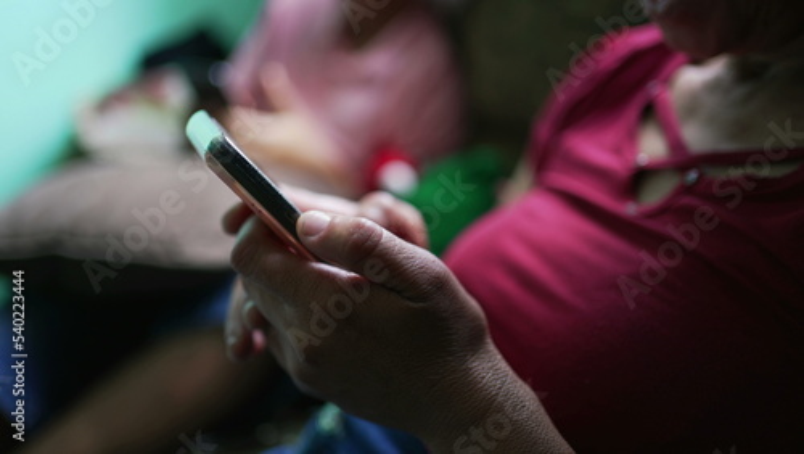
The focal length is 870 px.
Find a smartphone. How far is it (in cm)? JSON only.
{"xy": [245, 179], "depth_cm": 43.5}
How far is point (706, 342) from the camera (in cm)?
48.3
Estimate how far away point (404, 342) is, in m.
0.448
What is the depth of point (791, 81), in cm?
53.6
